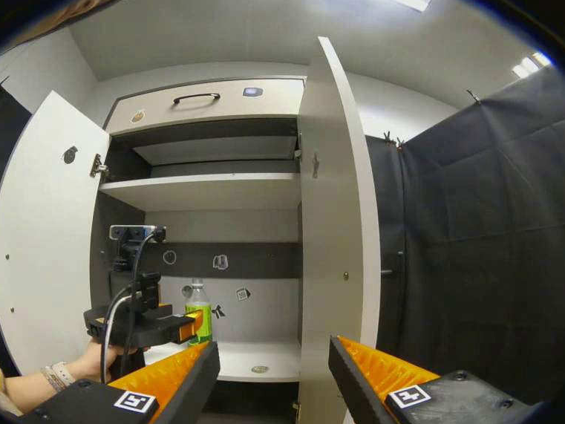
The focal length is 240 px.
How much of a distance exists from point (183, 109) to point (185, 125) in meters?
0.051

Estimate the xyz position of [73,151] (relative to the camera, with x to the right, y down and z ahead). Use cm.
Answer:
(-40.9, -15.4, 32.1)

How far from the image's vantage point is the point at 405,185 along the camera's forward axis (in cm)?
111.3

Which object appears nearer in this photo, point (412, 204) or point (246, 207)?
point (246, 207)

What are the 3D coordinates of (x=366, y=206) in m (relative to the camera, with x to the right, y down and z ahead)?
(0.067, -0.006, 0.180)

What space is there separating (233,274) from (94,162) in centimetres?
48.5

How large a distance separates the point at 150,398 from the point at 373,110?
1.715 metres

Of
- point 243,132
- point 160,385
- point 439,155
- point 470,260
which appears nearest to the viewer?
point 160,385

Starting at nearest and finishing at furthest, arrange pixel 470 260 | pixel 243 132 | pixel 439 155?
pixel 243 132 < pixel 470 260 < pixel 439 155

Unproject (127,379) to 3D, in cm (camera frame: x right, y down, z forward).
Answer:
(-7.2, 8.7, 6.6)

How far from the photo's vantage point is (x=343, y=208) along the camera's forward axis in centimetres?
22.1

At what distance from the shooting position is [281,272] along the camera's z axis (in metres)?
0.625

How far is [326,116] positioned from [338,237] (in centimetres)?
16.6

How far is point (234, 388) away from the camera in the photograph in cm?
53.9

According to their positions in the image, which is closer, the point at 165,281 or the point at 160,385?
the point at 160,385

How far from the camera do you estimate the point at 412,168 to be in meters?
1.089

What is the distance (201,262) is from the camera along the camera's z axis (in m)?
0.617

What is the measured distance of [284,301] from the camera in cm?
60.7

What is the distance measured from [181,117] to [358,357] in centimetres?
57.1

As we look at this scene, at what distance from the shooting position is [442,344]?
671 mm

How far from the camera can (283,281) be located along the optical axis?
61.9 centimetres

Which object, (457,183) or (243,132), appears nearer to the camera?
(243,132)

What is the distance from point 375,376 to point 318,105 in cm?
33.7
